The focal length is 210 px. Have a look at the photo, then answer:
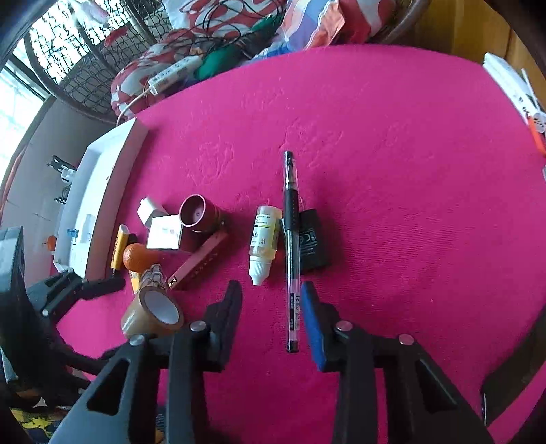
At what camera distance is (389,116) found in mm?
170

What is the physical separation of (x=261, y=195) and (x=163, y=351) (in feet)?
0.509

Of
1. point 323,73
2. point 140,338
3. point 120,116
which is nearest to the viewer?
point 140,338

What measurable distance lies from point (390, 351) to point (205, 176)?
0.755ft

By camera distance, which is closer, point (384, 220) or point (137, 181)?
point (384, 220)

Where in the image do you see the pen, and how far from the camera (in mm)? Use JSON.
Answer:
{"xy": [292, 246], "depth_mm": 142}

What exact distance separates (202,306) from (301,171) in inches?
6.19

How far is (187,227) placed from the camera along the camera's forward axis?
16.5 cm

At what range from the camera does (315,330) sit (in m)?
0.078

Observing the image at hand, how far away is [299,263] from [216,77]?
1.143ft

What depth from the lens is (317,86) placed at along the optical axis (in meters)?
0.210

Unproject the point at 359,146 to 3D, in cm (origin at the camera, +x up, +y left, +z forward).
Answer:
(7.9, -8.3, 17.4)

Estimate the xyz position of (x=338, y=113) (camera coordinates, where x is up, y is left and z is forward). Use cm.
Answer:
(12.5, -7.1, 19.0)

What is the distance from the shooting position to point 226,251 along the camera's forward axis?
19.0cm

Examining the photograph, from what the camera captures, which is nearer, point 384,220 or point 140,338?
point 140,338

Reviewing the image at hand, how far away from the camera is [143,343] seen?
63 millimetres

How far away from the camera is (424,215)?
140mm

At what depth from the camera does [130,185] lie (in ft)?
0.923
